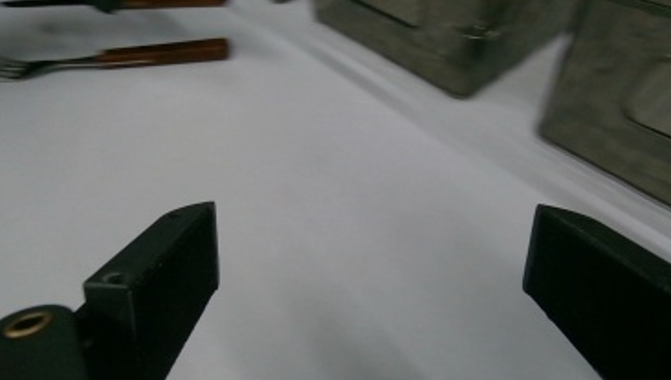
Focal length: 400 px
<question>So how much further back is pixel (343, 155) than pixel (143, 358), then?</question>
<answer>About 14.6 centimetres.</answer>
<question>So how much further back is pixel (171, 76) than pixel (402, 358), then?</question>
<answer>About 13.5 centimetres.</answer>
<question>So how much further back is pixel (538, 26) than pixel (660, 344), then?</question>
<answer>About 17.3 centimetres.</answer>
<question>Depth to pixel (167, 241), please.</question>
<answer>About 7.5 centimetres.</answer>
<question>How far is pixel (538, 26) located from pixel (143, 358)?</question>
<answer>About 25.8 centimetres.</answer>
